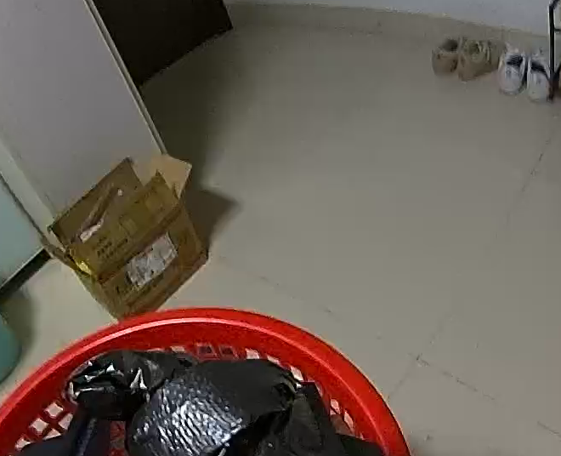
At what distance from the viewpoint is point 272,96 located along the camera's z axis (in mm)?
1746

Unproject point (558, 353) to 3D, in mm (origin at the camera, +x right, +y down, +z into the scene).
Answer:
(526, 217, 856)

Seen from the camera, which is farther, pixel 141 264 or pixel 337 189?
pixel 337 189

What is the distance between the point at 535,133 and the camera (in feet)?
4.225

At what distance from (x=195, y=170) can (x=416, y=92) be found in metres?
0.722

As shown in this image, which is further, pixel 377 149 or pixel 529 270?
pixel 377 149

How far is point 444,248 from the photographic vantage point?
1.101 meters

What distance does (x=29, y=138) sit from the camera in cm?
98.2

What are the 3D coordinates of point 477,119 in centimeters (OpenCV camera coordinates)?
(56.1, -30.9, 138.8)

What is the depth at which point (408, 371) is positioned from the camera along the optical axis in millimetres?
916

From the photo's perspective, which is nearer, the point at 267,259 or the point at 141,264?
the point at 141,264

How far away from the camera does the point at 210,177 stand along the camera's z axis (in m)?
1.488

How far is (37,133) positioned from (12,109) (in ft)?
0.266

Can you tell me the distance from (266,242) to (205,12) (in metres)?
1.469

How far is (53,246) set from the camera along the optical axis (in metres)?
1.170

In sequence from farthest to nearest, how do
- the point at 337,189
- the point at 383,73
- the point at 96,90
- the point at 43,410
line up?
the point at 383,73 → the point at 337,189 → the point at 96,90 → the point at 43,410

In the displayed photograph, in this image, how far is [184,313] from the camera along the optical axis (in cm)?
23.9

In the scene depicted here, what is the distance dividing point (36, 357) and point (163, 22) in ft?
5.111

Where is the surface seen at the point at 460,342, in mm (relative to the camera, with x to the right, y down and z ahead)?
(344, 207, 932)

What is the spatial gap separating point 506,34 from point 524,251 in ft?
3.051

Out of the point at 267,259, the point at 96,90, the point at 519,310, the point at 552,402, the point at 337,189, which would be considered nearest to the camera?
the point at 552,402

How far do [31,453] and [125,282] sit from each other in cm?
103.7

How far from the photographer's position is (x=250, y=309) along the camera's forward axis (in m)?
1.109
